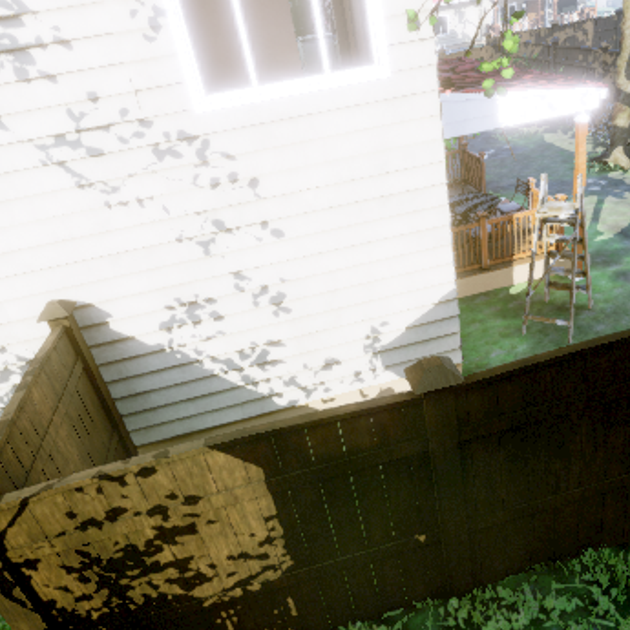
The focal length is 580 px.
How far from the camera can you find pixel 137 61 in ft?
19.0

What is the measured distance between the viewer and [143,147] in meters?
6.14

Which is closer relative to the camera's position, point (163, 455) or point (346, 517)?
point (163, 455)

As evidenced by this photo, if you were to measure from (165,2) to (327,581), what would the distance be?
5322 millimetres

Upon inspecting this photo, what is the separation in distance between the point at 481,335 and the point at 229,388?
4.01 m

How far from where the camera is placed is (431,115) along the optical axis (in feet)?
20.7

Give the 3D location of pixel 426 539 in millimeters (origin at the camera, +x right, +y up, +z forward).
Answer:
(957, -1907, 4792)

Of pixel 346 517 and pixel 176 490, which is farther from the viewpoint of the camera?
pixel 346 517

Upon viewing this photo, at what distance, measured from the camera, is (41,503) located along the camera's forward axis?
412cm

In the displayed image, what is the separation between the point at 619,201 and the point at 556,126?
25.4 feet

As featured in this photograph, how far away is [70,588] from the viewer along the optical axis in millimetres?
4499

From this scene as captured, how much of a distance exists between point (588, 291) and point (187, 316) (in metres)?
6.02

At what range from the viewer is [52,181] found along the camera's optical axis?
6.18 m

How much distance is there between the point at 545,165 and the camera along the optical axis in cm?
1583

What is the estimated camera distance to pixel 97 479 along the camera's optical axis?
4078 millimetres

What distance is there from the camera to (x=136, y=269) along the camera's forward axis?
6668 millimetres

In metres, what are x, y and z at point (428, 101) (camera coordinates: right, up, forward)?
(1.24, 2.27, 6.23)

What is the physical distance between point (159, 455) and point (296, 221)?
3353 mm

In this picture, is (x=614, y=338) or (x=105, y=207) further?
(x=105, y=207)

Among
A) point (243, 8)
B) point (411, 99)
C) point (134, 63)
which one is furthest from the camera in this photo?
point (243, 8)

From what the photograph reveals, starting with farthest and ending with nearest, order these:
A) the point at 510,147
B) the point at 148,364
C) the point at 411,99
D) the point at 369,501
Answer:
the point at 510,147 → the point at 148,364 → the point at 411,99 → the point at 369,501

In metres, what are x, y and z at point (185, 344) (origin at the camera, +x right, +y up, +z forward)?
(-1.49, -0.36, 7.16)

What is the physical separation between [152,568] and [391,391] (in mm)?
4137
